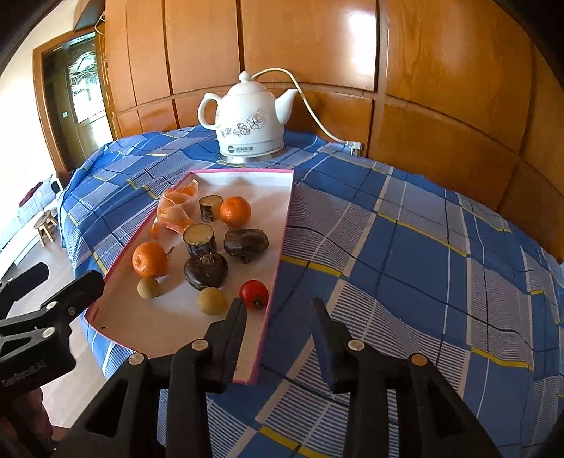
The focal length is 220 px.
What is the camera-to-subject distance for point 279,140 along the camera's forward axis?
1.407ft

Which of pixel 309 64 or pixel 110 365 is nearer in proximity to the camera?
pixel 110 365

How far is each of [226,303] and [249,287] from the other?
27 mm

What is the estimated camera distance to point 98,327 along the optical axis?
0.538 feet

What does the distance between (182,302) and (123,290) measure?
85 mm

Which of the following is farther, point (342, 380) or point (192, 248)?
point (192, 248)

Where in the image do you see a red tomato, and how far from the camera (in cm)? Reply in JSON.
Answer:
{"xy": [254, 294], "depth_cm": 18.1}

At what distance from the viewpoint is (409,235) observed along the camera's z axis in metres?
0.269

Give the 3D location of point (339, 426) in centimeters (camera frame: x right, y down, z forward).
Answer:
(4.6, 13.5, 11.6)

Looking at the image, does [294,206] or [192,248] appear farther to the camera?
[294,206]

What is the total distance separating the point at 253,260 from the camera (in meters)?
0.235

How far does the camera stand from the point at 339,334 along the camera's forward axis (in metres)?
0.084

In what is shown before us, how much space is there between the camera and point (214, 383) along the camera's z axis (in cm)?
6.1

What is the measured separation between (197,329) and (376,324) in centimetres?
16.0

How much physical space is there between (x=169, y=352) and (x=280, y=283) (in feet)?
0.422

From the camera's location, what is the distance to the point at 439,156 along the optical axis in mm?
361

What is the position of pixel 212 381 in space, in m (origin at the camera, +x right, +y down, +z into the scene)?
(-0.022, 0.046, 0.061)

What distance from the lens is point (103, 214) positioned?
0.948 feet
